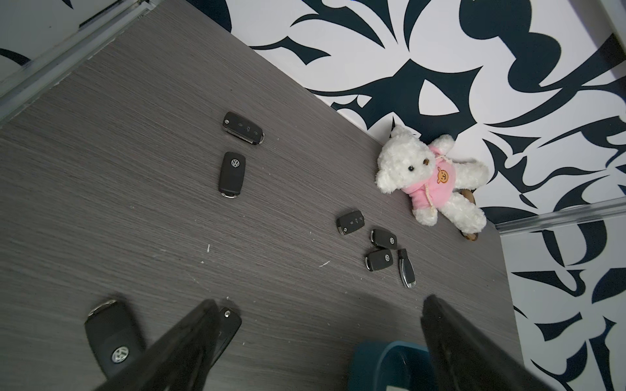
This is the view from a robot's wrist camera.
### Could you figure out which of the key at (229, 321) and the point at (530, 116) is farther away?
The point at (530, 116).

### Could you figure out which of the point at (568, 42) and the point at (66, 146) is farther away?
The point at (568, 42).

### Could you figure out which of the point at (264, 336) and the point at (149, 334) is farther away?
The point at (264, 336).

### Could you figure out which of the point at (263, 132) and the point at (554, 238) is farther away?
The point at (554, 238).

